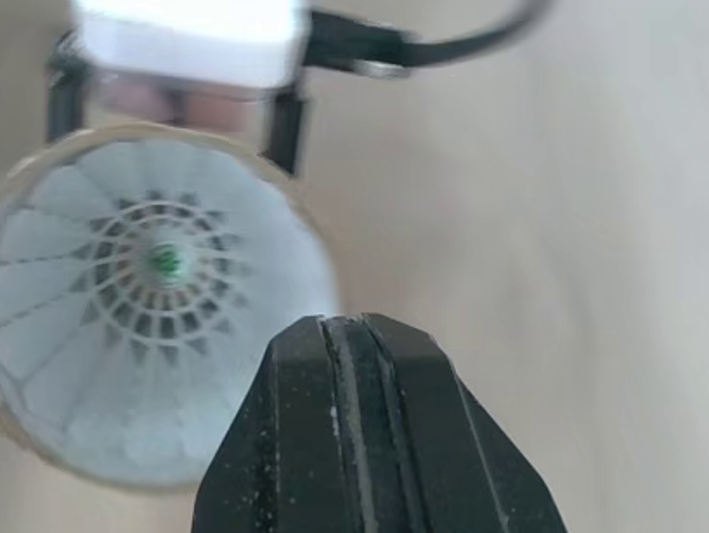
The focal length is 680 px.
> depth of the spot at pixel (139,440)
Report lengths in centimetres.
From the lens, the spot at pixel (139,440) is about 13.6 centimetres away.
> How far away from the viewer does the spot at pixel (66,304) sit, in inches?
From where the picture was taken, the spot at pixel (66,304) is about 5.5 inches away.
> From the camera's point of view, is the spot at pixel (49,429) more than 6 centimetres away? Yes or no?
Yes
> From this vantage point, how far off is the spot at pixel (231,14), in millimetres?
Measured from the camera, the spot at pixel (231,14) is 129 millimetres away.
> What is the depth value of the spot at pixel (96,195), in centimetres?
The estimated depth of the spot at pixel (96,195) from the camera is 13.5 centimetres.
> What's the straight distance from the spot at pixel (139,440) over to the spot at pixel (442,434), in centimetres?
Measured in 3D, the distance from the spot at pixel (139,440) to the spot at pixel (442,434) is 9.0 centimetres.
